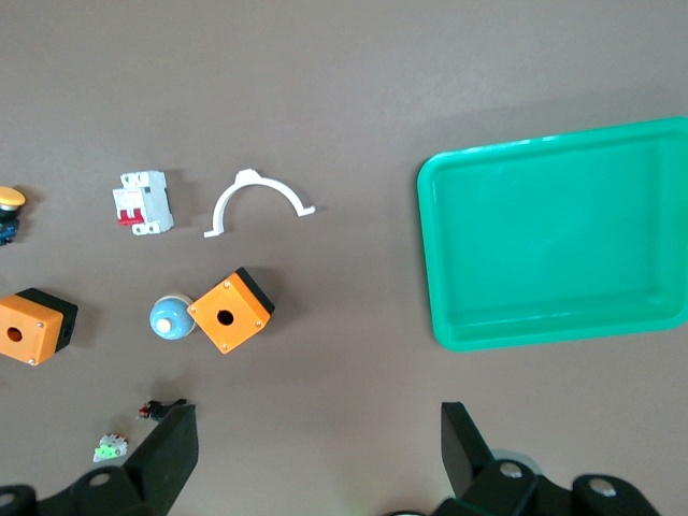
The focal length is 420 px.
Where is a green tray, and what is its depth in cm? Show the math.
Pixel: (555, 235)
Endpoints: (550, 137), (573, 339)
Size in pixels = √((573 − 550)² + (339 − 137)²) = 203 px
Physical size ≈ 26.5 cm
Depth = focal length × physical size / size in pixels = 420 × 26.5 / 203 = 54.8 cm
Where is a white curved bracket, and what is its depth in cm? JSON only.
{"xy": [247, 177], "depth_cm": 53.6}
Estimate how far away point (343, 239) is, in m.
0.56
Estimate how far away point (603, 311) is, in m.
0.56
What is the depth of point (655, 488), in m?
0.63
